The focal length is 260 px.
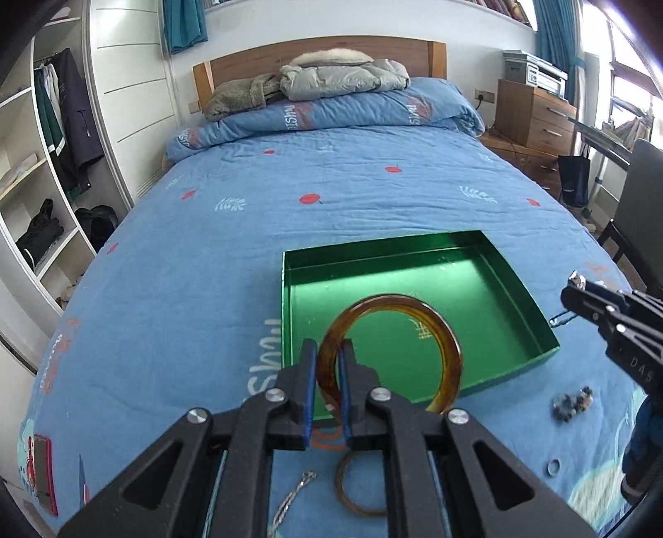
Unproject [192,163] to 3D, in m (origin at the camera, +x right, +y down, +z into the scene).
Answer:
(-0.567, -0.482, 0.871)

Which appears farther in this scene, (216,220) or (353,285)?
(216,220)

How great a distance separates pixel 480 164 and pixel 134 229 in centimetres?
106.0

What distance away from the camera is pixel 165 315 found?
1.034ft

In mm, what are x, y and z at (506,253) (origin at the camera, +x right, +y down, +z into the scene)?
(296, -42, 348)

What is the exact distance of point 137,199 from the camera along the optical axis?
1.021 metres

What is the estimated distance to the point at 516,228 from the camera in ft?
1.305

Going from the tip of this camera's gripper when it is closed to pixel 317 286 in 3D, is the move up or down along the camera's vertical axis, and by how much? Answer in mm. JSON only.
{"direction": "up", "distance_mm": 25}

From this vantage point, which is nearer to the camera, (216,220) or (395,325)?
(395,325)

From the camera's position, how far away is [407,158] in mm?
656

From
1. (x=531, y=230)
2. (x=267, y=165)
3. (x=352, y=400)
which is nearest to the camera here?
(x=352, y=400)

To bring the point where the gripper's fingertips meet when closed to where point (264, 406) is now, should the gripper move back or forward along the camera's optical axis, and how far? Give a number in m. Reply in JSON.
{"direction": "back", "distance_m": 0.063}

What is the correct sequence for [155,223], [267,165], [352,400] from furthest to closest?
[267,165] > [155,223] > [352,400]

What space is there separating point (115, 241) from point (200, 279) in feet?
1.476

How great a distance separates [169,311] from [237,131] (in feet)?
3.170

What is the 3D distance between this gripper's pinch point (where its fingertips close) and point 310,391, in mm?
52

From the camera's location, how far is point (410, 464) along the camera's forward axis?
0.045m

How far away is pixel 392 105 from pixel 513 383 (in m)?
1.128

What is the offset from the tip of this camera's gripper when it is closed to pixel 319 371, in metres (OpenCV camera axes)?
(-0.004, 0.007, -0.021)

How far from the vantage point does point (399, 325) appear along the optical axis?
0.900 ft

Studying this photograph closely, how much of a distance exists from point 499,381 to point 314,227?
0.354 m

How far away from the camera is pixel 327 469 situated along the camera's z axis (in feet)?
0.578

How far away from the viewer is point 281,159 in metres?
0.708

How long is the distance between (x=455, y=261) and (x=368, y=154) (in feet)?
1.613

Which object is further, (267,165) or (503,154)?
(503,154)

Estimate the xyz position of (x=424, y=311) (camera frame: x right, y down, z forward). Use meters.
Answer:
(0.050, 0.017, 0.124)

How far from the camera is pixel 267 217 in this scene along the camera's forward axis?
464 millimetres
